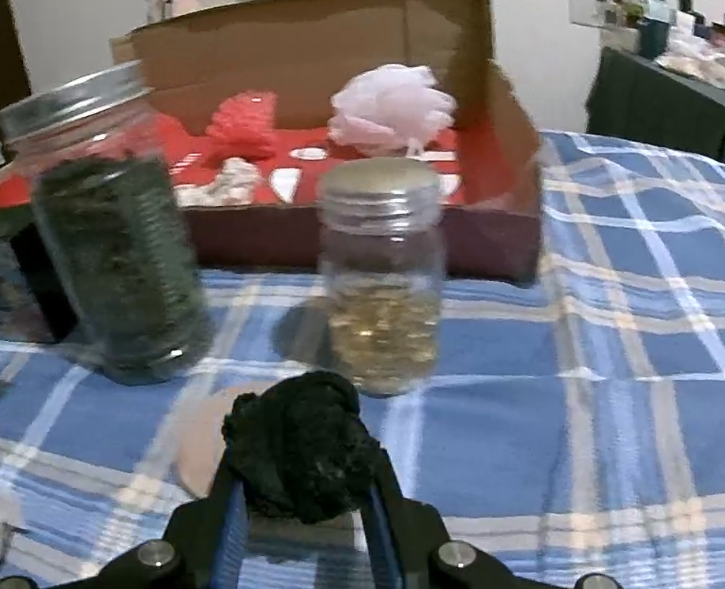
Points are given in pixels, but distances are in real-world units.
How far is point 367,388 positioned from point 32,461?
140 millimetres

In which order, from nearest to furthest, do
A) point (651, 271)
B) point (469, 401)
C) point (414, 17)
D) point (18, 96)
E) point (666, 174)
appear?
point (469, 401) < point (651, 271) < point (666, 174) < point (414, 17) < point (18, 96)

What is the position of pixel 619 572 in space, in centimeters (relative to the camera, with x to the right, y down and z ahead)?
(7.9, 7.8, 11.1)

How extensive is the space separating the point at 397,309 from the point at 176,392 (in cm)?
9.6

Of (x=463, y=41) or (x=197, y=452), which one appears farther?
(x=463, y=41)

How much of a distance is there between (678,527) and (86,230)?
0.223 m

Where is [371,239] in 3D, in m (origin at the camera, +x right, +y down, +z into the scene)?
(0.003, -0.017, 0.151)

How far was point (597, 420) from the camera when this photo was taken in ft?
0.517

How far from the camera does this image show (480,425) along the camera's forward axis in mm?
163

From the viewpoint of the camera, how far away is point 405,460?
0.153m

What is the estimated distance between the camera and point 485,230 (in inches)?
8.47

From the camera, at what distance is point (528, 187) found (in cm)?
19.9

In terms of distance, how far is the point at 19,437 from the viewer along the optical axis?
0.163 m

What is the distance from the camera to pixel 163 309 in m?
0.178

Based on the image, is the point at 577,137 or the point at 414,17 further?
the point at 577,137

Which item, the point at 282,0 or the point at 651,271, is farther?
the point at 282,0

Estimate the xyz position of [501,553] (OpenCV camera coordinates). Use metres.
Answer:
(0.043, 0.074, 0.124)

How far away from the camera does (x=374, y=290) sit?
161mm

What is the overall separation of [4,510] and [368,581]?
12.6 cm

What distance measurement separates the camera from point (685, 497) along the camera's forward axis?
4.93 inches

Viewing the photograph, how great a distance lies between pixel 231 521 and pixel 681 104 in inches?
38.51

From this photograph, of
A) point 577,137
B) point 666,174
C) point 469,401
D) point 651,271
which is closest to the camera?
point 469,401
